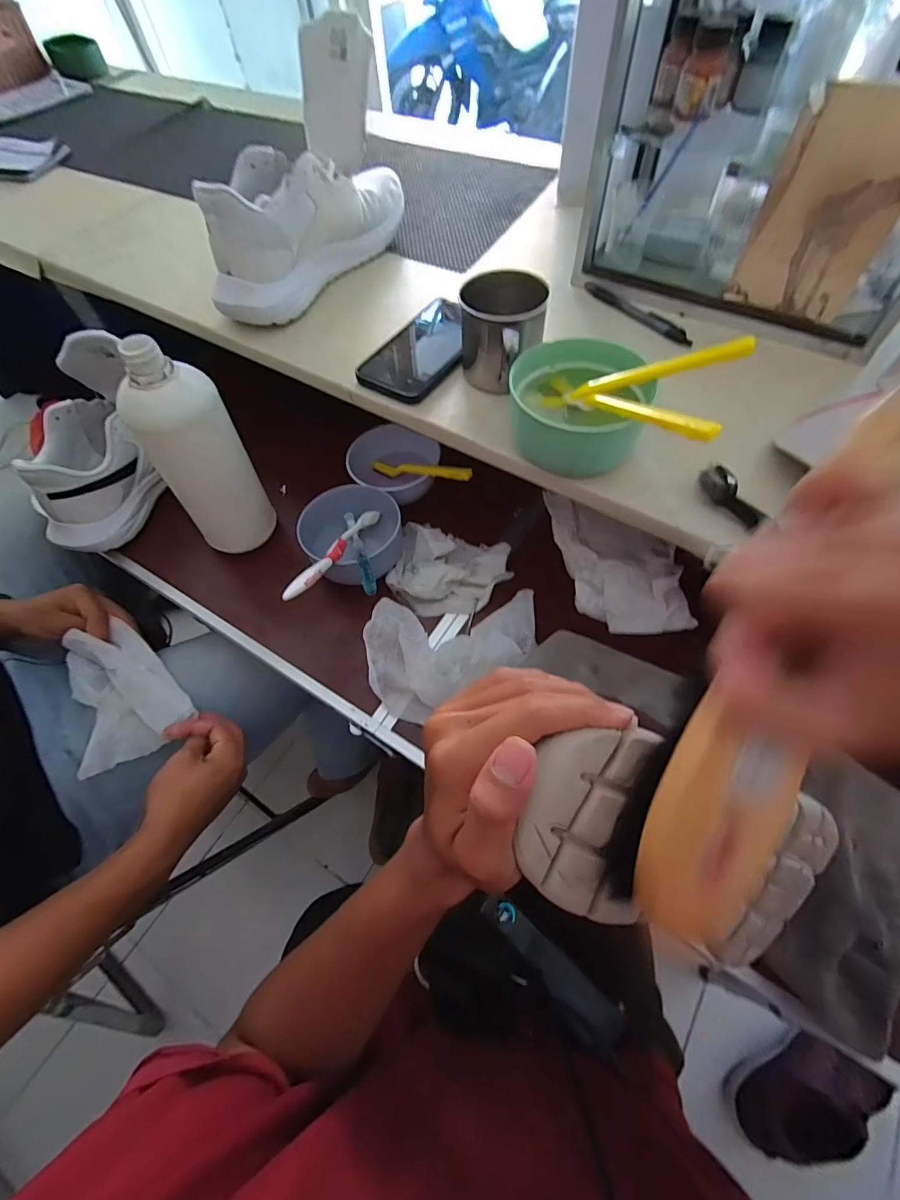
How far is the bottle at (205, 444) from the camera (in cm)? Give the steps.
Edge pixels: (121, 338), (261, 546)
Physical span across the line of sight ~ 25.3 cm
Span in the image = sqrt((261 - 121)**2 + (546 - 338)**2) = 251 px
Focal length ~ 470 px
Distance = focal length * physical span / span in the image = 470 * 25.3 / 251 = 47.4 cm
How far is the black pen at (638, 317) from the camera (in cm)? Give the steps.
Edge pixels: (584, 283), (692, 344)
Physical span across the line of sight ~ 12.9 cm
Span in the image = sqrt((692 - 584)**2 + (344 - 283)**2) = 124 px
Distance = focal length * physical span / span in the image = 470 * 12.9 / 124 = 48.9 cm
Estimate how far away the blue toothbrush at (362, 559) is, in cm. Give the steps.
Edge pixels: (349, 512), (372, 596)
Physical span across the line of sight ~ 9.0 cm
Span in the image = sqrt((372 - 349)**2 + (596 - 512)**2) = 87 px
Distance = focal length * physical span / span in the image = 470 * 9.0 / 87 = 48.6 cm
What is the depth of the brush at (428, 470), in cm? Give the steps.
Edge pixels: (373, 470), (472, 474)
Physical span across the line of sight ~ 11.6 cm
Span in the image = sqrt((472 - 373)**2 + (474 - 470)**2) = 99 px
Distance = focal length * physical span / span in the image = 470 * 11.6 / 99 = 55.1 cm
